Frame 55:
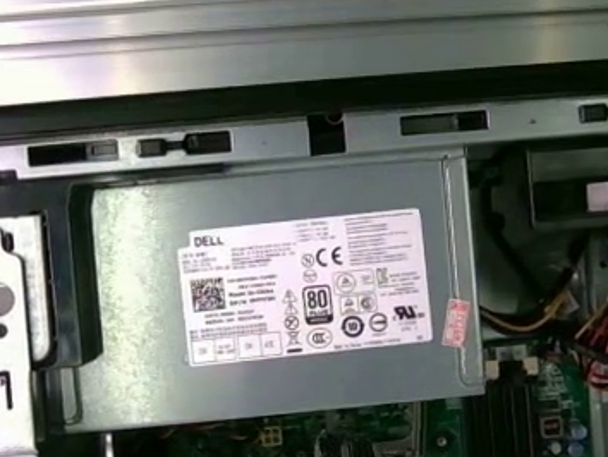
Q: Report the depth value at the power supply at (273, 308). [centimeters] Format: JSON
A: {"value_cm": 21.5}
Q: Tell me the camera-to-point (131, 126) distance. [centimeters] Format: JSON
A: {"value_cm": 20.5}
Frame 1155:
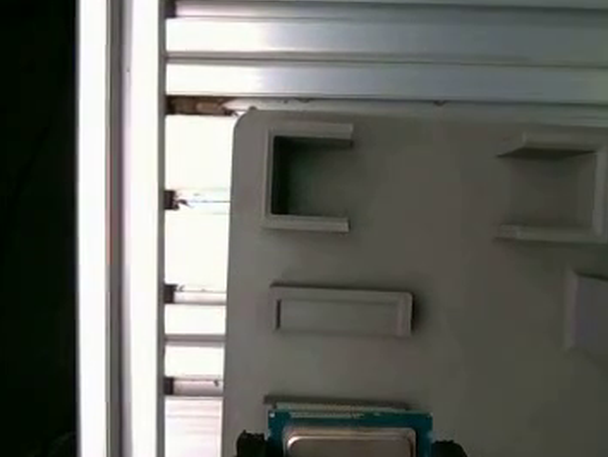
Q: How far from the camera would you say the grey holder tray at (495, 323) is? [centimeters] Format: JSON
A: {"value_cm": 28.1}
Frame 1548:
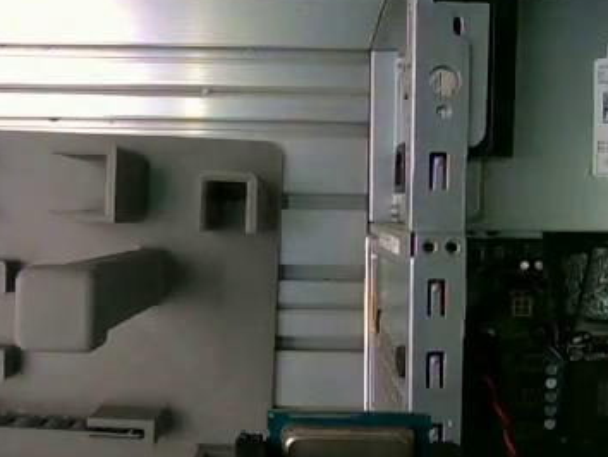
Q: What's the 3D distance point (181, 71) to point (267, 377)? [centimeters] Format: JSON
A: {"value_cm": 17.5}
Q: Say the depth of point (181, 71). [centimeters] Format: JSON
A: {"value_cm": 37.8}
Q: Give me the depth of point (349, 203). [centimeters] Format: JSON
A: {"value_cm": 37.6}
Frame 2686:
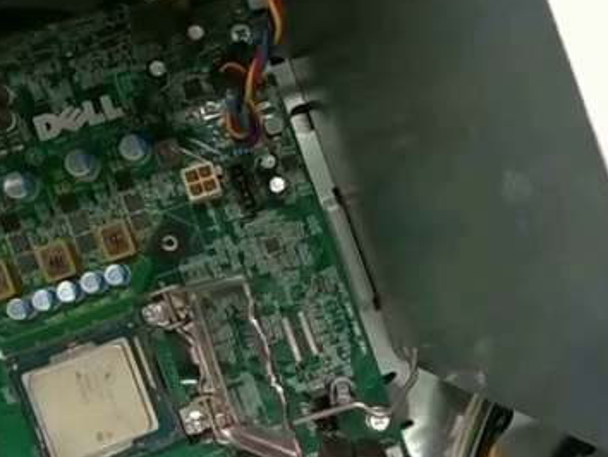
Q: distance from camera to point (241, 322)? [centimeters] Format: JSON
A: {"value_cm": 21.7}
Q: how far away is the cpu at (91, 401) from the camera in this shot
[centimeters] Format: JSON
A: {"value_cm": 20.3}
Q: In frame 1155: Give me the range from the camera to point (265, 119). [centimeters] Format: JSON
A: {"value_cm": 28.3}
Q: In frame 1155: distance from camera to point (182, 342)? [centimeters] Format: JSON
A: {"value_cm": 29.3}
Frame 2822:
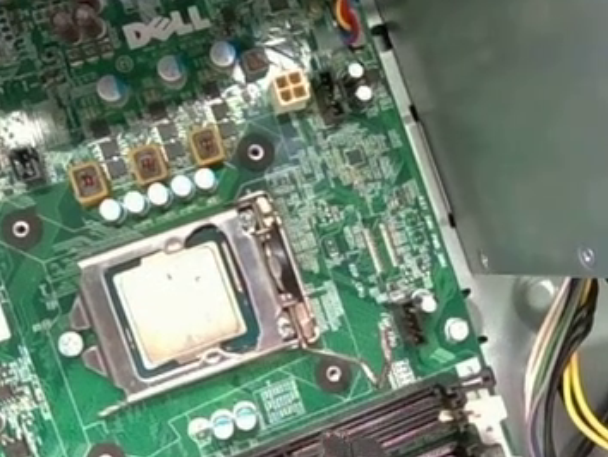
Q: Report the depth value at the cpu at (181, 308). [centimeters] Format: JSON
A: {"value_cm": 20.7}
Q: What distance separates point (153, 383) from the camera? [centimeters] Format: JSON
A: {"value_cm": 20.5}
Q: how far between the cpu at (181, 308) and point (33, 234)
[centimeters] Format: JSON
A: {"value_cm": 5.0}
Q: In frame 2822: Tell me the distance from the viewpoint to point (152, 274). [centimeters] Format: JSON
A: {"value_cm": 20.6}
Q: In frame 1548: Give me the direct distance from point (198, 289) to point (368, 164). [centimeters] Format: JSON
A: {"value_cm": 11.6}
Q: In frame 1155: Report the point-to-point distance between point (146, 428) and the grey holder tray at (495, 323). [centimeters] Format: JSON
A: {"value_cm": 15.6}
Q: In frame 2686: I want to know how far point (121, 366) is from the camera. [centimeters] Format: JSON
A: {"value_cm": 20.5}
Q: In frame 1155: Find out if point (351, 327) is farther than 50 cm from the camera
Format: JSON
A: {"value": false}
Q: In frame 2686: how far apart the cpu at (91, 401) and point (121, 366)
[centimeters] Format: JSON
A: {"value_cm": 1.3}
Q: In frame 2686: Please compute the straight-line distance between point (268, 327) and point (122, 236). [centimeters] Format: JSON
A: {"value_cm": 5.4}
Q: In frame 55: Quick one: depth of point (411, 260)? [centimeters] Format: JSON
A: {"value_cm": 21.6}
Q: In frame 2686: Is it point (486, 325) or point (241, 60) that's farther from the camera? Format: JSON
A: {"value": "point (241, 60)"}
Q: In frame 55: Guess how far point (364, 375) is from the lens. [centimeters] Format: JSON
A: {"value_cm": 21.5}
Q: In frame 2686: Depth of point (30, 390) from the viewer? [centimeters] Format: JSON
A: {"value_cm": 20.0}
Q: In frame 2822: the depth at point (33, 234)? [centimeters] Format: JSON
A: {"value_cm": 20.8}
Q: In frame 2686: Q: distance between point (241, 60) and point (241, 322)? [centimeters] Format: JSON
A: {"value_cm": 8.4}
